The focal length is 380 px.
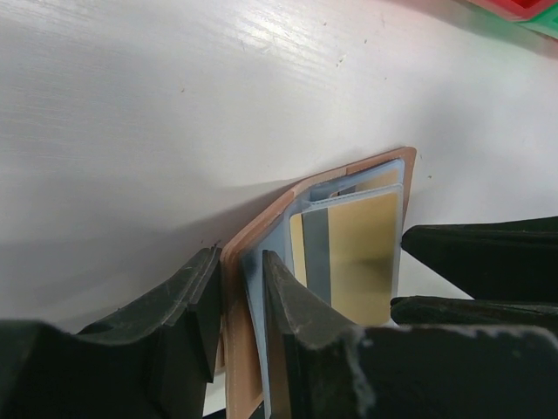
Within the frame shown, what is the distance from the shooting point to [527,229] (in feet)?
0.59

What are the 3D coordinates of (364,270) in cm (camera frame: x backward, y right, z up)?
(-21.6, 4.7, -3.4)

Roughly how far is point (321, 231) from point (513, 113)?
0.738 feet

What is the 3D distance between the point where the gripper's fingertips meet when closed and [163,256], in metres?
0.03

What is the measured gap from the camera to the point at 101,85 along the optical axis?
0.11 metres

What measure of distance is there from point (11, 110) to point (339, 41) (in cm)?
13.2

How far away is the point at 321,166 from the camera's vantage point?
0.19 meters

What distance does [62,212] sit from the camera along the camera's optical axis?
11.9 cm

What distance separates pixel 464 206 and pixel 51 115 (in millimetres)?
304

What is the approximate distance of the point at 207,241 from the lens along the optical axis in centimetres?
16.2

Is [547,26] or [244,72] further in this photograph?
[547,26]

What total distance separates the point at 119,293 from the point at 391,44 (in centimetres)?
17.2

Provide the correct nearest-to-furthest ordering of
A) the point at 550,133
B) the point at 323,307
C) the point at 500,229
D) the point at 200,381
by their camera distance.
the point at 323,307
the point at 200,381
the point at 500,229
the point at 550,133

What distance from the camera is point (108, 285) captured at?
13.9 centimetres

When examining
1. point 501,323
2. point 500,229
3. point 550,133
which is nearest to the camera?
point 501,323

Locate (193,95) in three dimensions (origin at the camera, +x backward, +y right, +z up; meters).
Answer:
(-0.135, -0.031, 0.041)

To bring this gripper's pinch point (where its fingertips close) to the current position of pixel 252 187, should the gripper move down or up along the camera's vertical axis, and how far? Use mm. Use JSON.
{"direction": "up", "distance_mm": 28}

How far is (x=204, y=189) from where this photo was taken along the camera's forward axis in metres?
0.15

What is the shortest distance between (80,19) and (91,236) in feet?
0.23

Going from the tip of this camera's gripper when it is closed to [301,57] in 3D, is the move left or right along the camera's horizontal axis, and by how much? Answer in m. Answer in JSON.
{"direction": "right", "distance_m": 0.024}

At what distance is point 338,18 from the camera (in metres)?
0.17

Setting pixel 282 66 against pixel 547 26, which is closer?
pixel 282 66

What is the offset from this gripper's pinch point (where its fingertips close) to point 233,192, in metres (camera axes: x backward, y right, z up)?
(-0.013, -0.005, 0.026)

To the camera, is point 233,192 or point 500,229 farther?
point 500,229

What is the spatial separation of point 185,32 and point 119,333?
102 millimetres

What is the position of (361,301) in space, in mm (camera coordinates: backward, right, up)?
(-223, 47, -53)

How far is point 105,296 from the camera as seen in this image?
13.9 cm
